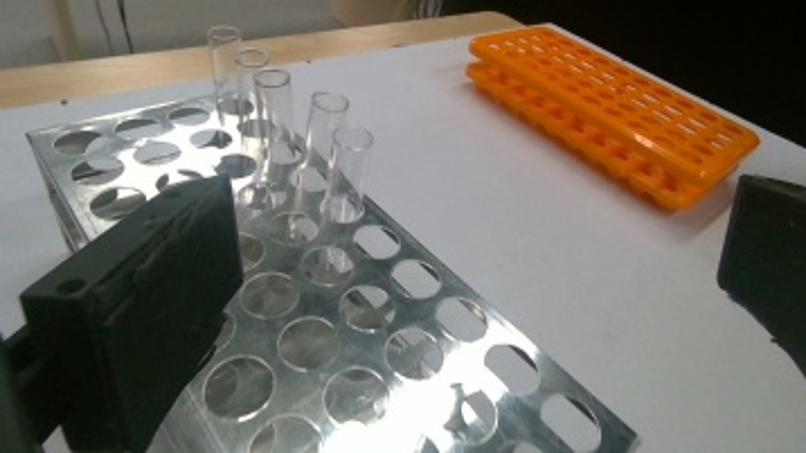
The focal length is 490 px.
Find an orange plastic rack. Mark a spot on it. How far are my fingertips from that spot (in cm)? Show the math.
Where the fingertips would meet: at (469, 214), depth ≈ 11.4 cm
Orange plastic rack: at (631, 125), depth ≈ 38.6 cm
Ahead = object depth - fingertip depth = 38.6 - 11.4 = 27.2 cm
Right of the fingertips ≈ 15.2 cm
Down from the fingertips ≈ -5.3 cm
Total distance = √(ahead² + right² + down²) = √(27.2² + 15.2² + (-5.3)²) = 31.6 cm
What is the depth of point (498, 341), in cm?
16.8
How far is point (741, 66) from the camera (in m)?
1.05
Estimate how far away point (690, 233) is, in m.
0.37
